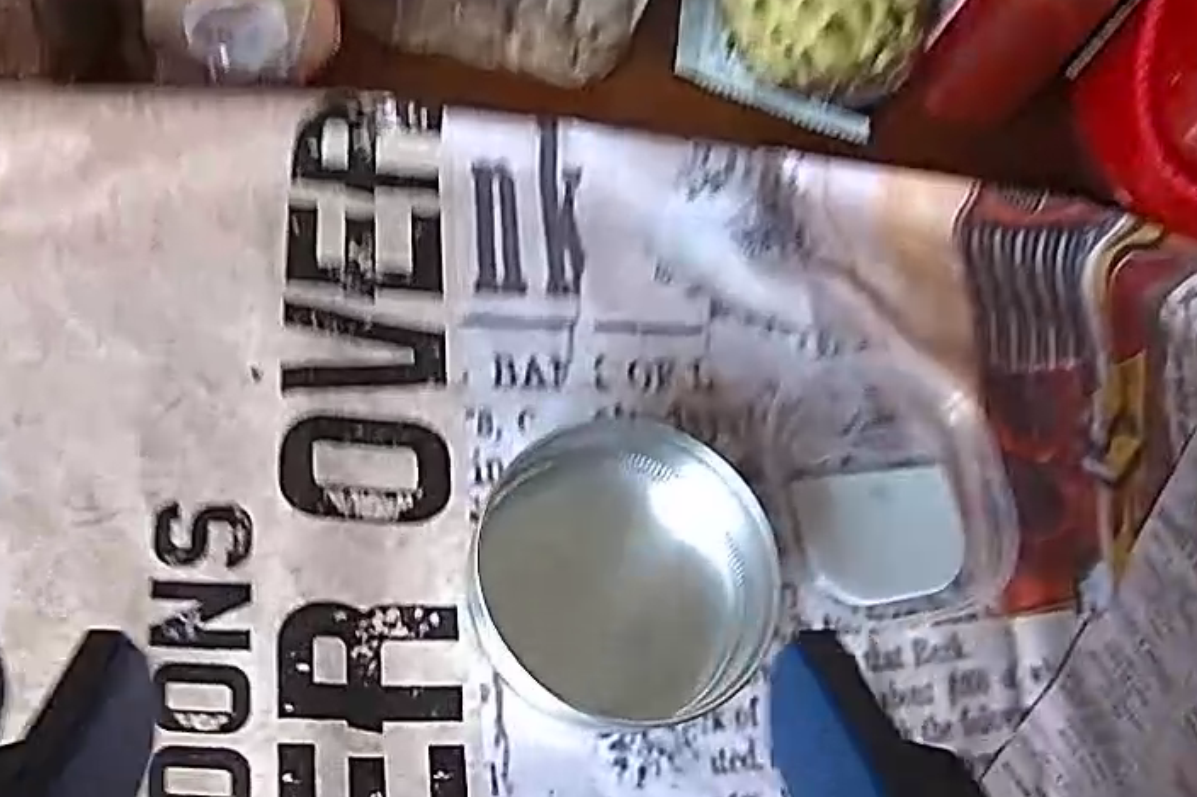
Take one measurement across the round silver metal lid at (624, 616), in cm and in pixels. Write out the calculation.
Actual size ~ 6.9 cm
Edge pixels: (624, 420), (624, 726)
Size in the image = 726 - 420 = 306 px
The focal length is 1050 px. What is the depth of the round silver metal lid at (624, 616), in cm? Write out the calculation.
Distance = focal length * actual size / size in the image = 1050 * 6.9 / 306 = 23.7 cm
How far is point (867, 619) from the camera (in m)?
0.25
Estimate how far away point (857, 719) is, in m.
0.10
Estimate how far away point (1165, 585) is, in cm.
27.7
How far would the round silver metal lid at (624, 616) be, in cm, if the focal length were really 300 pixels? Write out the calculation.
Distance = focal length * actual size / size in the image = 300 * 6.9 / 306 = 6.8 cm
